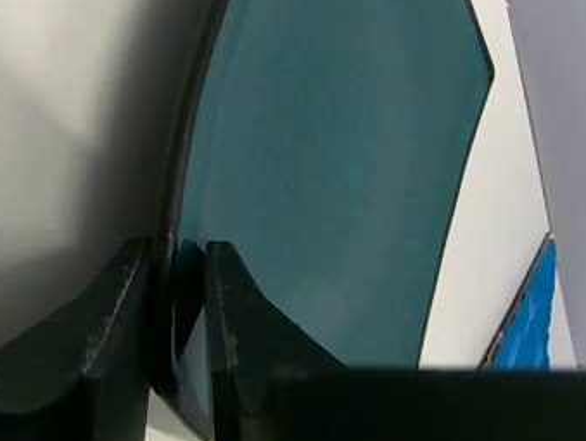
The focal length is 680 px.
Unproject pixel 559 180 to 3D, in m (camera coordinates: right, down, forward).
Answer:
(0.236, -0.037, 0.637)

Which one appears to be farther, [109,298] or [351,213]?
[351,213]

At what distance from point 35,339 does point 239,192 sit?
8.0cm

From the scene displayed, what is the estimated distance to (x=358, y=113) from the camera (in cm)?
21.4

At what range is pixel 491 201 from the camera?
441 mm

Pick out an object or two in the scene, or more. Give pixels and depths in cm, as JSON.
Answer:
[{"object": "plate", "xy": [350, 76], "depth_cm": 20.4}]

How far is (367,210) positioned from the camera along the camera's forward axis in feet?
0.764

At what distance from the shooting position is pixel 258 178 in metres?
0.167

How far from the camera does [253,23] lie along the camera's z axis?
15.3 cm

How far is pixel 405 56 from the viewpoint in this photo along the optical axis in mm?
241

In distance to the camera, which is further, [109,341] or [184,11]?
[184,11]

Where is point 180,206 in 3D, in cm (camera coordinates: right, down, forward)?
(-2.2, -0.3, 13.1)

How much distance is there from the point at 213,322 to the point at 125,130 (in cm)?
6.4

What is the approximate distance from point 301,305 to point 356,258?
39 millimetres

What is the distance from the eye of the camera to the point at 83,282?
14.0 cm

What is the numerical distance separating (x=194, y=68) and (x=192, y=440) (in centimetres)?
10.4

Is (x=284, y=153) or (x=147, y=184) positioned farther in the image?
(x=284, y=153)

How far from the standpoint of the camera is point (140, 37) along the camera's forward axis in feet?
0.474
